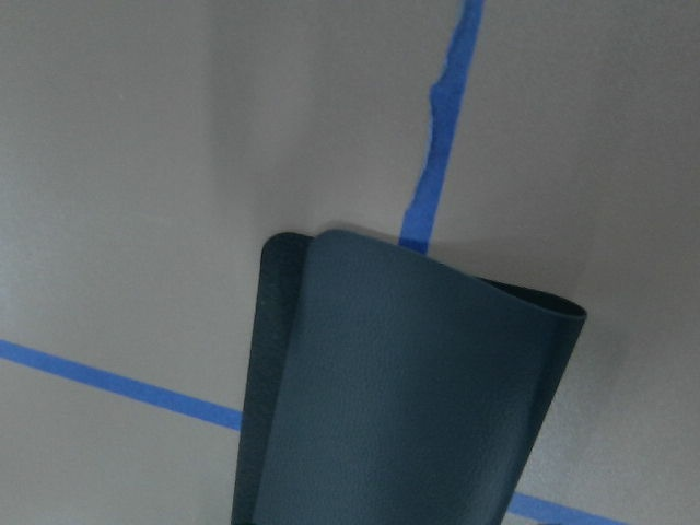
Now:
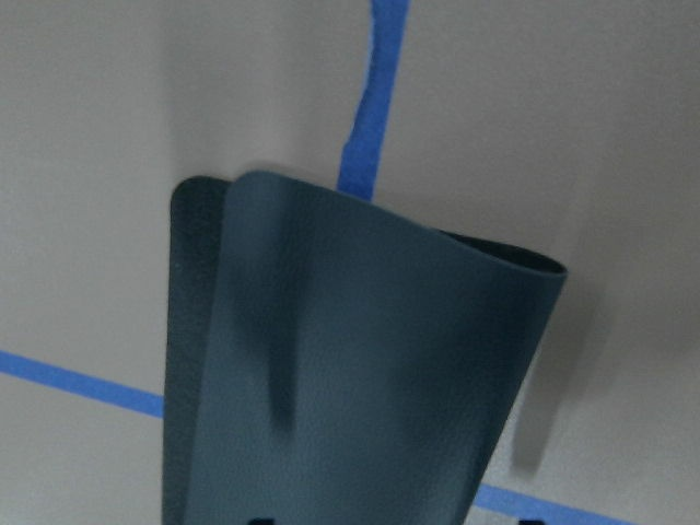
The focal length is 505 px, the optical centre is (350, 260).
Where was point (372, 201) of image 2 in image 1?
[427, 255]
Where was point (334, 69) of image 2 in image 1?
[399, 152]
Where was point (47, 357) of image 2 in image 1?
[144, 376]
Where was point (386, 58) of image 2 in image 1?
[441, 145]
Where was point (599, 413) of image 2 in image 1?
[616, 432]
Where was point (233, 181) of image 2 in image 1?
[314, 236]
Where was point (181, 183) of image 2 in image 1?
[271, 237]
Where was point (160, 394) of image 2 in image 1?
[237, 409]
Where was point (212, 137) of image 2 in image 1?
[298, 201]
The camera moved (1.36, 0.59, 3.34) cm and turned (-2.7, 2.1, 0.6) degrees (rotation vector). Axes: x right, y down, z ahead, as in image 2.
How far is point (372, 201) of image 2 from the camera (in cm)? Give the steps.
In image 1: (427, 255)
Lens distortion: small
Without the rotation = (427, 255) rotated by (2.7, -2.1, -0.6) degrees = (408, 231)
Shift in x = 408 − 372 = 36 px
Pixels from centre = 408 − 350 = 58 px
Depth = (focal length × move right − pixels from centre × move ahead) / shift = (505 × 1.36 − 58 × 3.34) / 36 = (686.8 − 193.72) / 36 = 493.08 / 36 = 13.7 cm
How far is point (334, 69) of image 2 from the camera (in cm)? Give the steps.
In image 1: (399, 152)
Lens distortion: small
Without the rotation = (399, 152) rotated by (2.7, -2.1, -0.6) degrees = (380, 127)
Shift in y = 127 − 69 = 58 px
Pixels from centre = 127 − 260 = -133 px
Depth = (focal length × move down − pixels from centre × move ahead) / shift = (505 × 0.59 − (-133) × 3.34) / 58 = (297.95 − (-444.22)) / 58 = 742.17 / 58 = 12.8 cm
